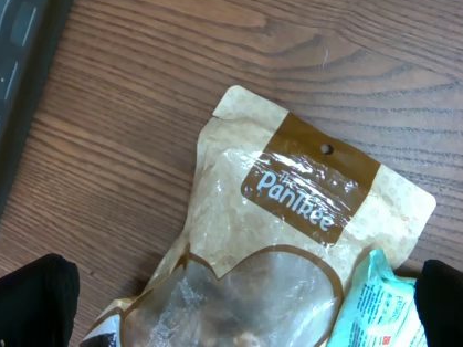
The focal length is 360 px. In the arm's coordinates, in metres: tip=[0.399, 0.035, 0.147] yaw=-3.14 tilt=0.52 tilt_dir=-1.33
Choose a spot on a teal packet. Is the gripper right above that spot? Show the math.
Teal packet: at (378, 321)
Going straight down, the gripper lands at: (269, 212)
Gap right in the image ~ 0.064 m
Gap up in the image ~ -0.059 m
Image right, in the arm's axes = (cos(yaw), sin(yaw)) = (cos(-3.14), sin(-3.14)) = (-1.000, -0.002)
Image up, in the arm's axes = (-sin(yaw), cos(yaw)) = (0.002, -1.000)
Move = gap right * image right + gap up * image up = 0.064 * (-1.000, -0.002) + (-0.059) * (0.002, -1.000) = (-0.064, 0.059) m
Target = tip + move = (0.399, 0.035) + (-0.064, 0.059) = (0.335, 0.094) m
Length of the move = sqrt((-0.064)**2 + 0.059**2) = 0.087 m
Lined up (within 0.02 m)? 0.087 >= 0.02, so no
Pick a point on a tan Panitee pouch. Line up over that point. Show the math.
Tan Panitee pouch: at (300, 203)
Going straight down, the gripper lands at: (269, 212)
Gap right in the image ~ 0.019 m
Gap up in the image ~ 0.006 m
Image right, in the arm's axes = (cos(yaw), sin(yaw)) = (cos(-3.14), sin(-3.14)) = (-1.000, -0.002)
Image up, in the arm's axes = (-sin(yaw), cos(yaw)) = (0.002, -1.000)
Move = gap right * image right + gap up * image up = 0.019 * (-1.000, -0.002) + 0.006 * (0.002, -1.000) = (-0.019, -0.006) m
Target = tip + move = (0.399, 0.035) + (-0.019, -0.006) = (0.380, 0.029) m
Length of the move = sqrt((-0.019)**2 + (-0.006)**2) = 0.01992 m
Lined up already (within 0.02 m)? 0.01992 < 0.02, so yes
